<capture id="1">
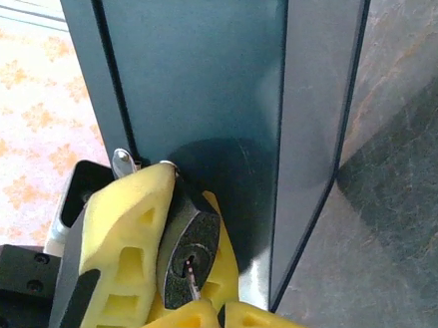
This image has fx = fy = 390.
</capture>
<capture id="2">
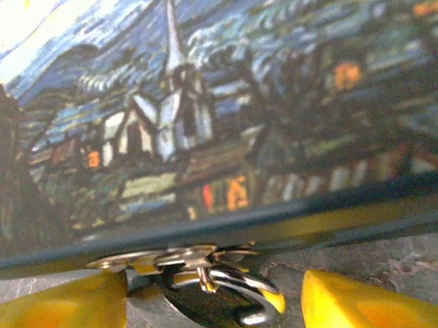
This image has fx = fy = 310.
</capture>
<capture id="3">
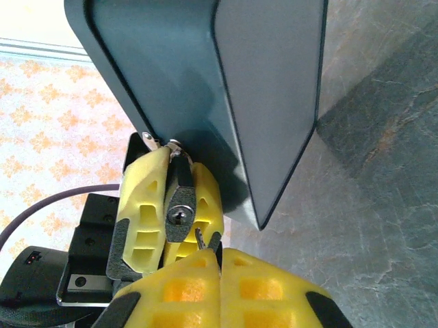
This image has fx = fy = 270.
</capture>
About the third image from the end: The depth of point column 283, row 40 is nine centimetres.
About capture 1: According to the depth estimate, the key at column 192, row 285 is eleven centimetres from the camera.
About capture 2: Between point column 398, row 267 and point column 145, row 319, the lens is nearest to point column 398, row 267.
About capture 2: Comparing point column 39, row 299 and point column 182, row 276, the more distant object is point column 182, row 276.
